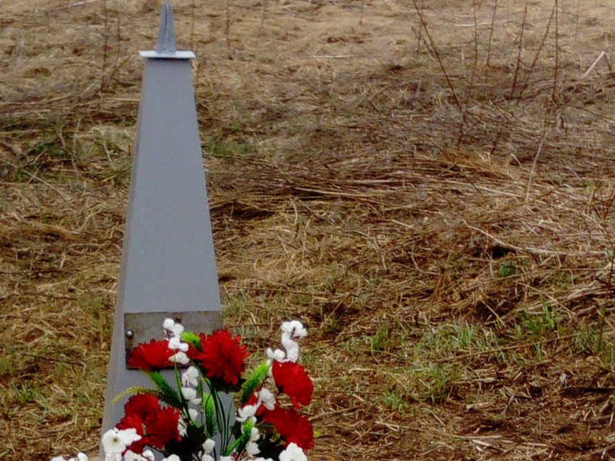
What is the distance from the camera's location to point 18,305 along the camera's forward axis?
16.7 ft

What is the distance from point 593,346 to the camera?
167 inches

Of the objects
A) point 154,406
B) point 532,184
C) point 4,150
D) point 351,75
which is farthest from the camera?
point 351,75

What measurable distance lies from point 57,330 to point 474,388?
1.83 meters

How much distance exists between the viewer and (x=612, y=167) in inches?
254

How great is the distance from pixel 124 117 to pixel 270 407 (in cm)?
534

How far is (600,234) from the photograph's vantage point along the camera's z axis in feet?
16.5

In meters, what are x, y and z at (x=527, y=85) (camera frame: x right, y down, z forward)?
(1.63, -1.09, 8.44)

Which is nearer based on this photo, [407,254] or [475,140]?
[407,254]

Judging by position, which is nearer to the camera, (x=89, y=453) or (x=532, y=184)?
(x=89, y=453)

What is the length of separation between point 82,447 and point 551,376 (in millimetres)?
1711

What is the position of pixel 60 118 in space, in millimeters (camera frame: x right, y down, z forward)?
(-1713, -780, 7474)

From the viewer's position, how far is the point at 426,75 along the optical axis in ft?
28.6

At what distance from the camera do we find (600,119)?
7701 millimetres

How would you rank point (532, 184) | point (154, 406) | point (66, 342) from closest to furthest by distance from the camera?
point (154, 406), point (66, 342), point (532, 184)

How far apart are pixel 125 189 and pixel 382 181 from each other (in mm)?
1516

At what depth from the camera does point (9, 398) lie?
13.6ft

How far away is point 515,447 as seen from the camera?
3.70 m

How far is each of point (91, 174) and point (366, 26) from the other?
434 cm

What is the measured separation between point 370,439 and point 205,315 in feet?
4.01

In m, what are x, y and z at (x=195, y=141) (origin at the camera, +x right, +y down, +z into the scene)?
(-0.28, -0.22, 2.74)

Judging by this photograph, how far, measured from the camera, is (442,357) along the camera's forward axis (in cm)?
441

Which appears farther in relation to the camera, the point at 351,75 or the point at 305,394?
the point at 351,75
